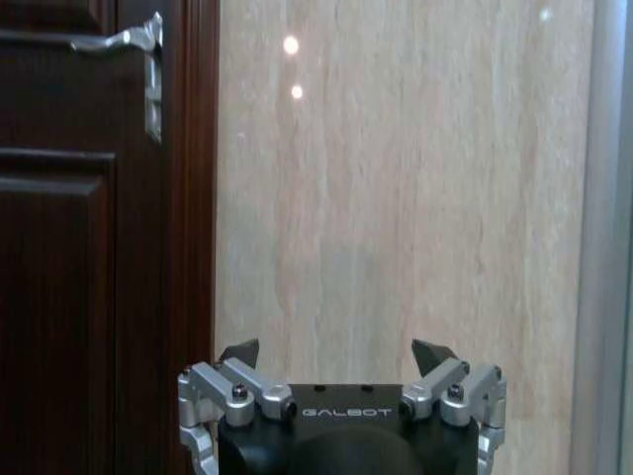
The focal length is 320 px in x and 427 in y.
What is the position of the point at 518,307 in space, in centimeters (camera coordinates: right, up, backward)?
(27.9, -7.0, -44.6)

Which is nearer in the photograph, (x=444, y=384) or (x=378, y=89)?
(x=444, y=384)

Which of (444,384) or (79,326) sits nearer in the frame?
(444,384)

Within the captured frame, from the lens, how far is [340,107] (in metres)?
0.426

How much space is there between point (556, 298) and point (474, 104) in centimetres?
23.7

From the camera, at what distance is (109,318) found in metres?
0.512

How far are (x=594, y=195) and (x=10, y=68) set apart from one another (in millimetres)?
877

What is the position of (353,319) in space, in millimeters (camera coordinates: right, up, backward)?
(45, -79, -434)

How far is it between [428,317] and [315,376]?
0.168 m

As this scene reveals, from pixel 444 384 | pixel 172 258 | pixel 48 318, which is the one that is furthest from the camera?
pixel 48 318

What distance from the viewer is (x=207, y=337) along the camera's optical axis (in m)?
0.402

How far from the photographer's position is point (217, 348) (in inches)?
16.78

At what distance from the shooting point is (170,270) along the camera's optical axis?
40.2 cm

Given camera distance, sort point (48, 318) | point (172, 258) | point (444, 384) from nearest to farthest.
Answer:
point (444, 384) < point (172, 258) < point (48, 318)

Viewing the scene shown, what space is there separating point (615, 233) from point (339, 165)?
14.50 inches

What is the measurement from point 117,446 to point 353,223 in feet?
1.561

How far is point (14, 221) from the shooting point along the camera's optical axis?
0.501 metres

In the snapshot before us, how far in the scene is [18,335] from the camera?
50.7cm

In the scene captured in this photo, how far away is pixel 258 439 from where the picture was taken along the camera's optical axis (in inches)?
4.52

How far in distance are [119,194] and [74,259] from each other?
10.7 centimetres

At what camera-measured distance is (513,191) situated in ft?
1.450

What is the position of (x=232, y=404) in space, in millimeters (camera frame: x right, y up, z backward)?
(-34, -47, -121)

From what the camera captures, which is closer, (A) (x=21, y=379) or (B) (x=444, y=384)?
(B) (x=444, y=384)
